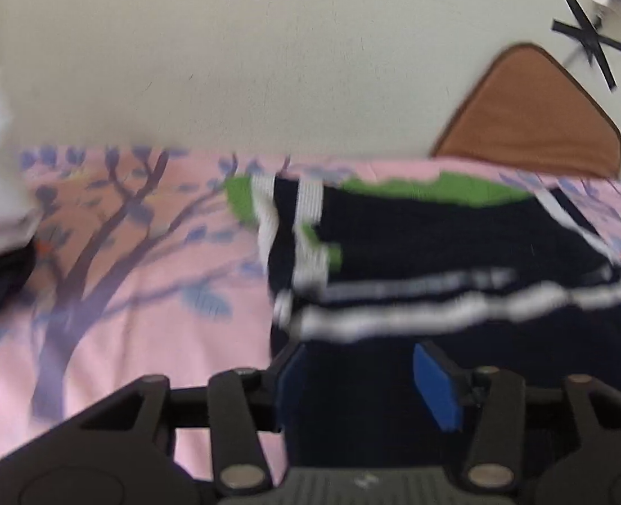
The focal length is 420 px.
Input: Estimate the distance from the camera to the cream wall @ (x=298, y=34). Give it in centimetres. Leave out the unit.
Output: 43.5
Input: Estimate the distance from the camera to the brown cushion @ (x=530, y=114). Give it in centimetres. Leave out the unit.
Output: 52.8
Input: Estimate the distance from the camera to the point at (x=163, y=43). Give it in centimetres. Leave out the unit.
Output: 41.0
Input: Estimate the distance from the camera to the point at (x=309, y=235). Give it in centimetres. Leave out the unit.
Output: 32.4
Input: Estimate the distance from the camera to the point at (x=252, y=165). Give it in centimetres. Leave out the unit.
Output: 48.6
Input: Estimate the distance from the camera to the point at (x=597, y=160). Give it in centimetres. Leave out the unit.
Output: 59.7
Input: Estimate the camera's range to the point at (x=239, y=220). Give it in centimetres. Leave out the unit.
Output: 38.3
